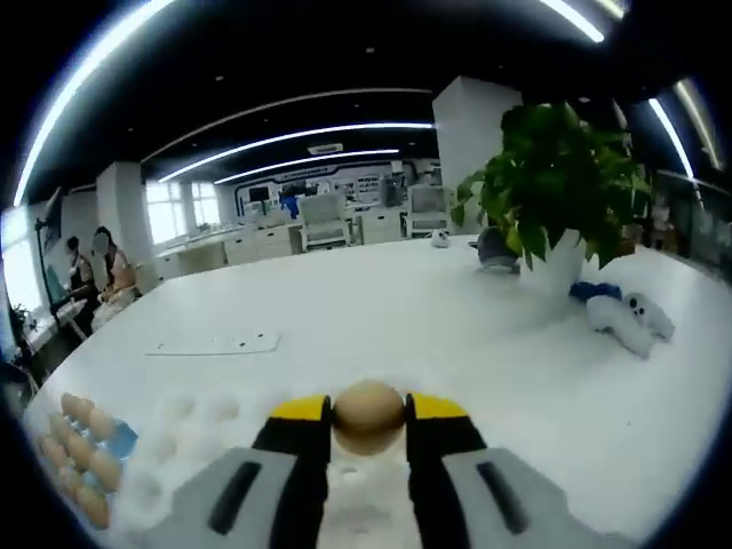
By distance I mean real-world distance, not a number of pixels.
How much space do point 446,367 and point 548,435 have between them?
132 millimetres

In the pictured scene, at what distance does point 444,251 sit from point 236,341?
1.969 feet

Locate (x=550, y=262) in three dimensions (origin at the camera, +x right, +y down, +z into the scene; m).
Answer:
(0.294, -0.033, 0.307)

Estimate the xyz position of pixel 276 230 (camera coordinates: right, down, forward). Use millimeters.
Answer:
(-958, -540, 2296)

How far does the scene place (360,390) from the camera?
111 millimetres

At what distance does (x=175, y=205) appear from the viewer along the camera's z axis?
4.144 m

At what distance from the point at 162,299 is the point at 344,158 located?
552.8 centimetres

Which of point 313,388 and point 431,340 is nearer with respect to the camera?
point 313,388

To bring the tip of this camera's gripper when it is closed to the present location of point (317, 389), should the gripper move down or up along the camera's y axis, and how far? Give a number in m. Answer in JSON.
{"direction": "down", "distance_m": 0.053}

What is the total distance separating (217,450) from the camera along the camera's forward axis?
0.142 m

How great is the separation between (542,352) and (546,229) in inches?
6.59

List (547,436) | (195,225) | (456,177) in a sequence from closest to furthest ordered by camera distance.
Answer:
(547,436) → (456,177) → (195,225)

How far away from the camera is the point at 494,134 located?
7.222 ft

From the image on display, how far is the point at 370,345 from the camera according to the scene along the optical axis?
11.49 inches

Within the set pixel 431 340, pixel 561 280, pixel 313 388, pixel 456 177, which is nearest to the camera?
pixel 313 388

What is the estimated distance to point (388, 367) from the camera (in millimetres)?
250

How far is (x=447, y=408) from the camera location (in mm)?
83

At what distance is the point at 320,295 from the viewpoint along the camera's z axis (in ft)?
1.536

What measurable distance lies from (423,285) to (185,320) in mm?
517

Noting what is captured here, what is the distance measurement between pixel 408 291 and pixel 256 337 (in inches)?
10.89

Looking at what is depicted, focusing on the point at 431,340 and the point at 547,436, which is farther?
the point at 431,340

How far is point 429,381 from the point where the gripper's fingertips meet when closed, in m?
0.113

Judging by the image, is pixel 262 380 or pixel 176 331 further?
pixel 176 331

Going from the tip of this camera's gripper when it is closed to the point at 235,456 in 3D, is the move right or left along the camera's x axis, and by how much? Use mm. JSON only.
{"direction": "left", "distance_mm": 50}

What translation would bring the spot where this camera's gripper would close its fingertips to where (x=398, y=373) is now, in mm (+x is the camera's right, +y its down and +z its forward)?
(19, 40, 111)

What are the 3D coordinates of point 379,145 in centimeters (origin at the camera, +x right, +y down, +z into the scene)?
(23.1, -329.3, 508.9)

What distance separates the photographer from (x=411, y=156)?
522.9cm
